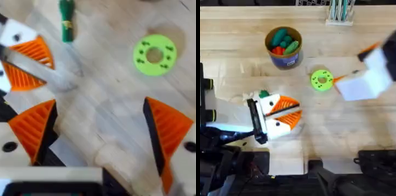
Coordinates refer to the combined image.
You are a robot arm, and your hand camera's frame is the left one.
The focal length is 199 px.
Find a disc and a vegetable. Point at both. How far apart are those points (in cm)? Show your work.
Disc: at (155, 55), depth ≈ 43.9 cm
Vegetable: at (66, 20), depth ≈ 45.3 cm
Gap in the image plane ≈ 21.5 cm
Depth gap = 45.3 - 43.9 = 1.4 cm
Straight-line distance = sqrt(gap in the image plane^2 + depth gap^2) = sqrt(21.5^2 + 1.4^2) = 21.5 cm
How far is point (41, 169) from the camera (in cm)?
11.6
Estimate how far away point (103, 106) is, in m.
0.467
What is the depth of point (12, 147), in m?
0.136
